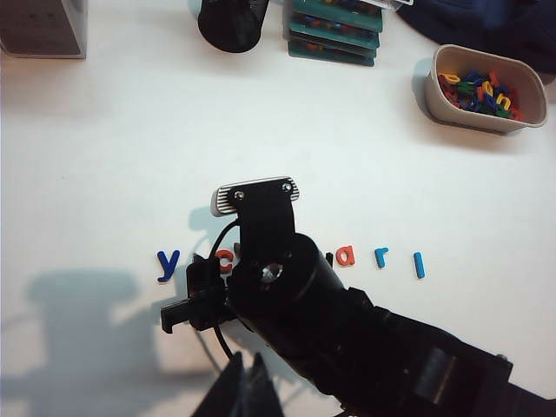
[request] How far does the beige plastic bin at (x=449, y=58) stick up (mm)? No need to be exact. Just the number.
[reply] 45
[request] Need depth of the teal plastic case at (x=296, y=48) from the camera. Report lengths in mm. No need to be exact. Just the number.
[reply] 552
